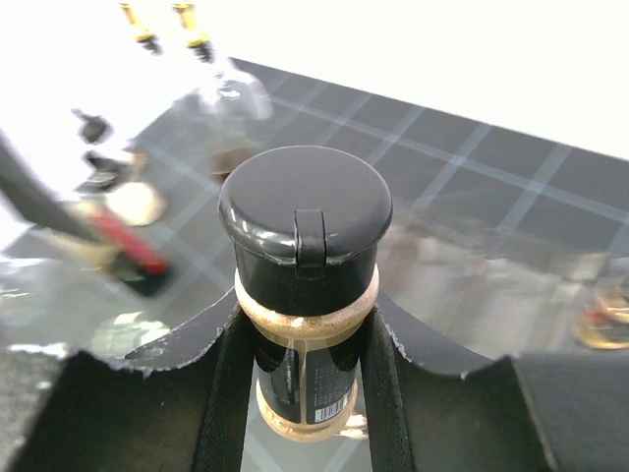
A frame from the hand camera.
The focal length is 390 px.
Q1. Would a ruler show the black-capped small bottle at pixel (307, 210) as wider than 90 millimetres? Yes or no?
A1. No

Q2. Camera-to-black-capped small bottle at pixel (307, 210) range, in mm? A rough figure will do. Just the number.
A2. 86

